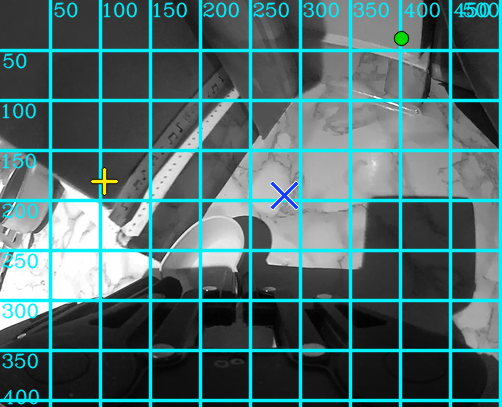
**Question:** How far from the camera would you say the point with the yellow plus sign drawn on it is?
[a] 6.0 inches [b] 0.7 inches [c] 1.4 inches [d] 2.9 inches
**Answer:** a

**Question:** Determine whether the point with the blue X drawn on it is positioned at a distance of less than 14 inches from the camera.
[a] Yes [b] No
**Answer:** a

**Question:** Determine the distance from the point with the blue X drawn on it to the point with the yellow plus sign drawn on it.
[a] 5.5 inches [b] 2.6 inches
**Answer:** a

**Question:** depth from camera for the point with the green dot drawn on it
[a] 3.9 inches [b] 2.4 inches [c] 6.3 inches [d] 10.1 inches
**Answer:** c

